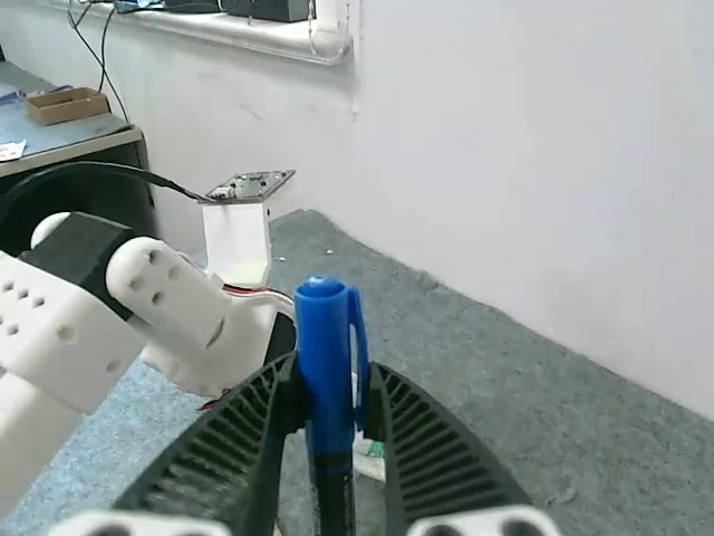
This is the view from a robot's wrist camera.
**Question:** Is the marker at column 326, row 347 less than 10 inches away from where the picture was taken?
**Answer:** Yep

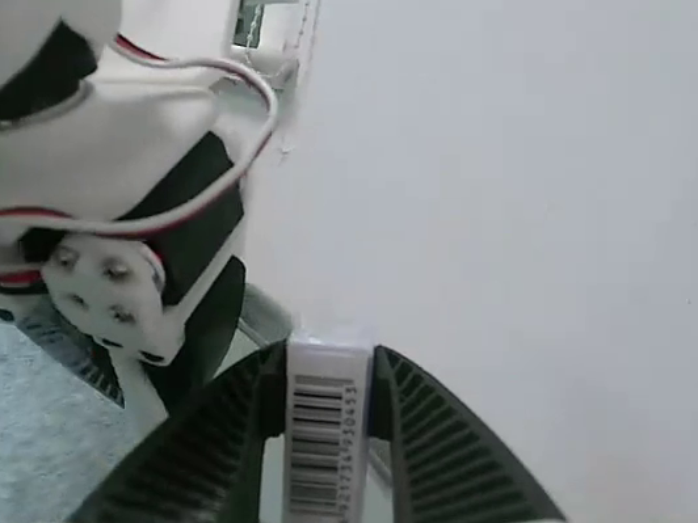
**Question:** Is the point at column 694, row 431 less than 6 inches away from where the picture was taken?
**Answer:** Nope

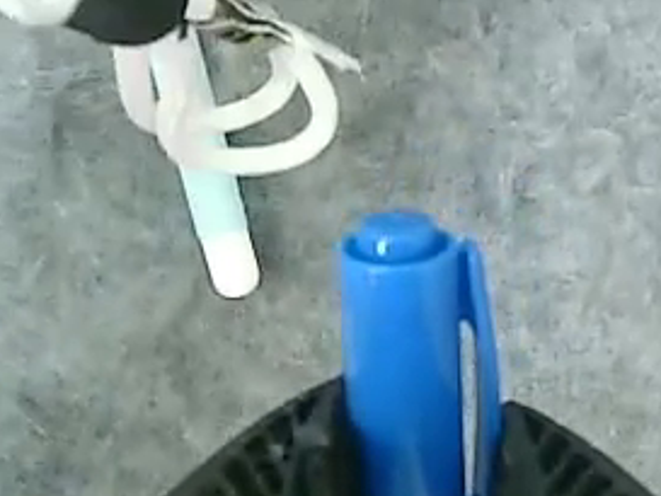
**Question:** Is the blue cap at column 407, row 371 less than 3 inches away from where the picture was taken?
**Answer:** Nope

